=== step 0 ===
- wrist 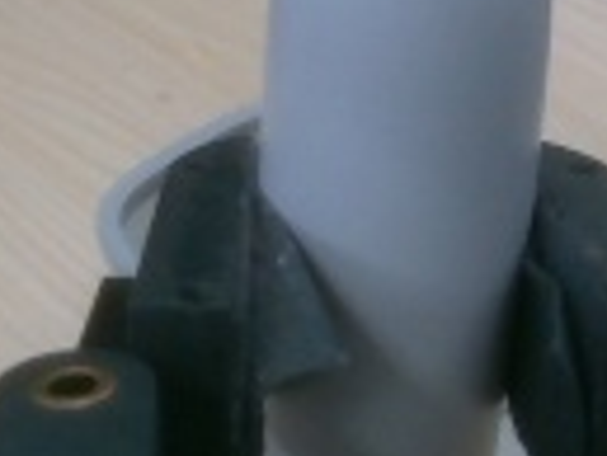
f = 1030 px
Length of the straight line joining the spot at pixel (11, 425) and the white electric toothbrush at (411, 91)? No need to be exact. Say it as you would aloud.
Four centimetres.
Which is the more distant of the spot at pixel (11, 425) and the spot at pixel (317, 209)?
The spot at pixel (317, 209).
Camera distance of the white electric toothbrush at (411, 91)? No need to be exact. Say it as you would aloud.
Eight centimetres.
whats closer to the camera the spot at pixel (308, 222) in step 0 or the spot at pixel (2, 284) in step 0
The spot at pixel (308, 222) in step 0.
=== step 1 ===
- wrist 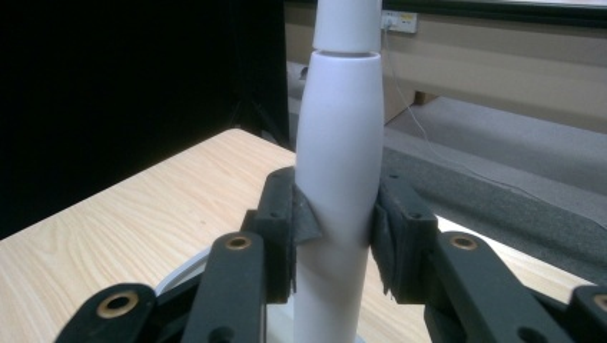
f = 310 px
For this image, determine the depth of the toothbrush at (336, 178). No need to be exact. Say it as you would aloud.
Nine centimetres.
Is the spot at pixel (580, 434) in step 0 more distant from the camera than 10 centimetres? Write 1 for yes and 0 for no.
0
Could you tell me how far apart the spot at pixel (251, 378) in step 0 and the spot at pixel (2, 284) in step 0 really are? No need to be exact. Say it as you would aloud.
Thirty-four centimetres.
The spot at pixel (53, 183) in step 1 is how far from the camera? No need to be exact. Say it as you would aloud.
Eighty-six centimetres.
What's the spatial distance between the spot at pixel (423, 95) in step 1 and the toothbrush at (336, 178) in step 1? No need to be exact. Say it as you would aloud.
Two hundred three centimetres.
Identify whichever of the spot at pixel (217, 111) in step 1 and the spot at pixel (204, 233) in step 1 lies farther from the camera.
The spot at pixel (217, 111) in step 1.
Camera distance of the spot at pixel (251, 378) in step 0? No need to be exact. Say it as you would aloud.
Eight centimetres.
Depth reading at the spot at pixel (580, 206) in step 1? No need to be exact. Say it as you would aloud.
One hundred twenty-two centimetres.
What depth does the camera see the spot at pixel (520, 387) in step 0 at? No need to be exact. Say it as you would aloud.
Nine centimetres.
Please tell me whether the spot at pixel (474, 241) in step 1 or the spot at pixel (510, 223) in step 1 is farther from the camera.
The spot at pixel (510, 223) in step 1.
